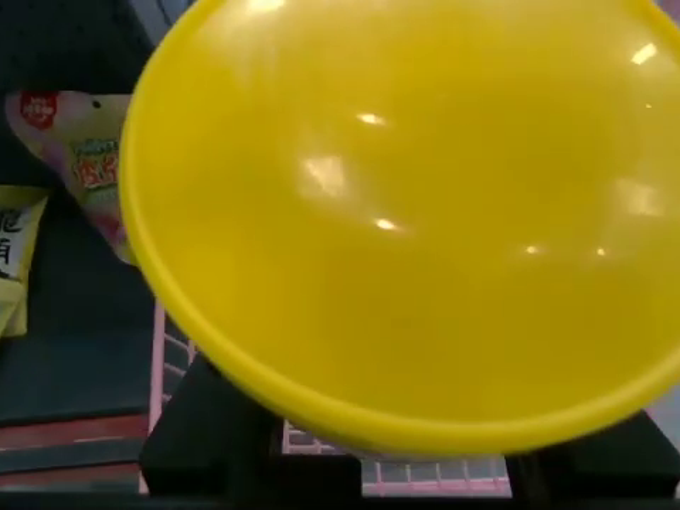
In camera coordinates, the spot at pixel x=77, y=452 has a depth of 517 mm.
In camera coordinates, the spot at pixel x=7, y=352 has a depth of 525 mm.
In camera coordinates, the spot at pixel x=104, y=148 has a depth of 434 mm.
In camera coordinates, the spot at pixel x=85, y=418 has a depth of 503 mm.
In camera coordinates, the spot at pixel x=80, y=155 has a depth of 441 mm.
In camera coordinates, the spot at pixel x=71, y=272 has a depth of 556 mm.
